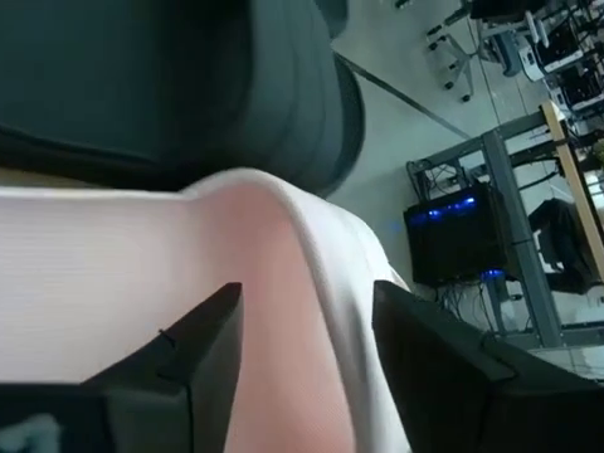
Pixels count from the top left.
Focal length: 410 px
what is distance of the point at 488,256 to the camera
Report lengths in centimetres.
219.2 centimetres

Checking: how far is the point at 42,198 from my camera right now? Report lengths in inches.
4.2 inches

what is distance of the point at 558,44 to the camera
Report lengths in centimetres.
424.9 centimetres

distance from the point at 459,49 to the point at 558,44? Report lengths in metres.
1.126 metres

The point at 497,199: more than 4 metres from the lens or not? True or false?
false

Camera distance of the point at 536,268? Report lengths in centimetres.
218.2 centimetres

